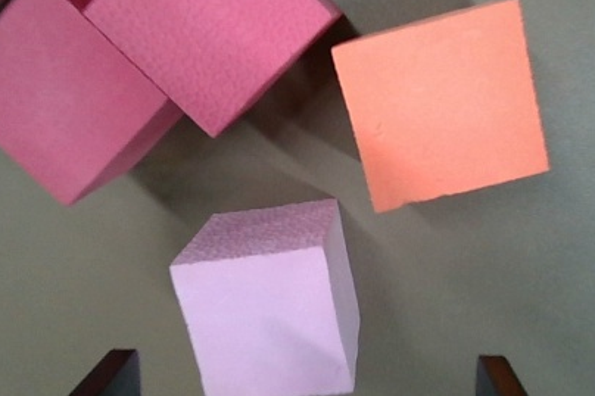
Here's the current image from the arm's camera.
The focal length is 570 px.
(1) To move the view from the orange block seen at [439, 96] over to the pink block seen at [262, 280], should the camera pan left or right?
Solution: left
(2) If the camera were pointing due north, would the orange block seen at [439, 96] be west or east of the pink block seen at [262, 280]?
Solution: east
